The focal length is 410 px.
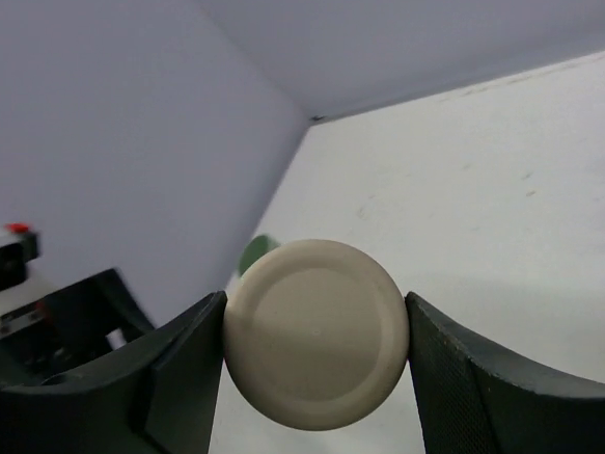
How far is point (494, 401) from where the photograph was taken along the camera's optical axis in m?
0.068

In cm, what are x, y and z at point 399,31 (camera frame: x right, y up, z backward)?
(15.5, 31.2, -65.5)

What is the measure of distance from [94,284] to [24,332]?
5.8 centimetres

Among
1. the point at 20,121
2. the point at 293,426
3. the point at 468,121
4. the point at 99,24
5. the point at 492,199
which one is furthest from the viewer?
the point at 99,24

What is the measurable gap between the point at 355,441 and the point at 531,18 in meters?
0.578

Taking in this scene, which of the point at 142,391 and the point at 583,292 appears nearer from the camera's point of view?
the point at 142,391

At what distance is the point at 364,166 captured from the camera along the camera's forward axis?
726 millimetres

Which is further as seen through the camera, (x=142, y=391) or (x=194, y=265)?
(x=194, y=265)

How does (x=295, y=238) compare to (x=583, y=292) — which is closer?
(x=583, y=292)

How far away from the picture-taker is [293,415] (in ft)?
0.389

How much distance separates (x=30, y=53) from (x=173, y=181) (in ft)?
0.995

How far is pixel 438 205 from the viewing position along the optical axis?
55.0 centimetres

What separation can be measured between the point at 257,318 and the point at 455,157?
1.716ft

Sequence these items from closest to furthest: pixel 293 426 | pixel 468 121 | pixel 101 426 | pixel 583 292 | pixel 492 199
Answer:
pixel 101 426
pixel 293 426
pixel 583 292
pixel 492 199
pixel 468 121

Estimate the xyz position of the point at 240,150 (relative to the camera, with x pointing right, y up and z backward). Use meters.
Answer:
(-0.137, 0.169, -0.915)

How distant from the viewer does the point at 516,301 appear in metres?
0.403

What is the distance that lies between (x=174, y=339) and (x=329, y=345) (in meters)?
0.046

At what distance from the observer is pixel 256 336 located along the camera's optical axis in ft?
0.401

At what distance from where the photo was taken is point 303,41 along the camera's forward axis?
78.1 cm

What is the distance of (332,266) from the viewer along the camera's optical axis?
0.126 metres

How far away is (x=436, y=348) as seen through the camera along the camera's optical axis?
10.2 cm

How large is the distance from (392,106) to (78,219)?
1.978 feet

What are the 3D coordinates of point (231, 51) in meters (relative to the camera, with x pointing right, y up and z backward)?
(-0.151, 0.377, -0.895)
